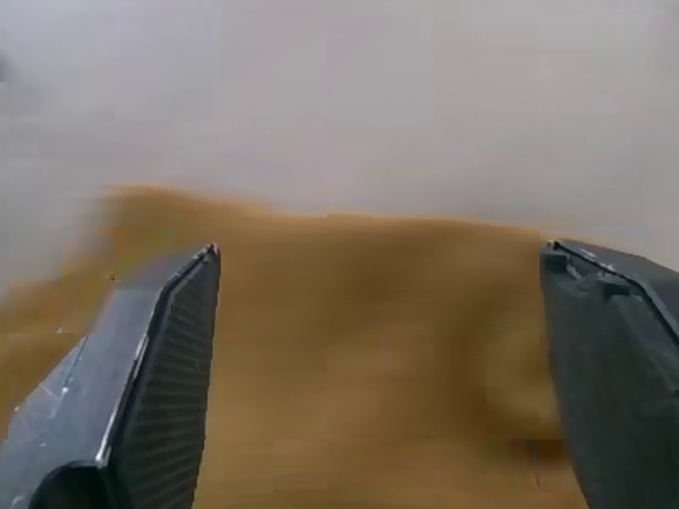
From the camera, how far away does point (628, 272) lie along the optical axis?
3.18 inches

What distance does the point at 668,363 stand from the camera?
0.223 ft

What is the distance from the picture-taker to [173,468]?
0.240 ft

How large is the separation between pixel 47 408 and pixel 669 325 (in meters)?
0.064

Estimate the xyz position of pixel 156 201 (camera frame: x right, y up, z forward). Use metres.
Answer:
(-0.053, 0.015, 0.187)

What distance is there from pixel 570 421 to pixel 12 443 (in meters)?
0.066

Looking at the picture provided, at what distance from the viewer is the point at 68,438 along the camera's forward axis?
2.37 inches

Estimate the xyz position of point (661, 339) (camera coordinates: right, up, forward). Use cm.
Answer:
(3.4, -0.9, 7.0)

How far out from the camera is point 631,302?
0.076 m

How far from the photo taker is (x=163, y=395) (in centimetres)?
7.0

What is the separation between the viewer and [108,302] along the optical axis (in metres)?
0.077

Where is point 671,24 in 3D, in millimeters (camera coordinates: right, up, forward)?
(112, 78, 217)

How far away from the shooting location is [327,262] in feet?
0.493

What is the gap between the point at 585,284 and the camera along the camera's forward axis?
0.086 m
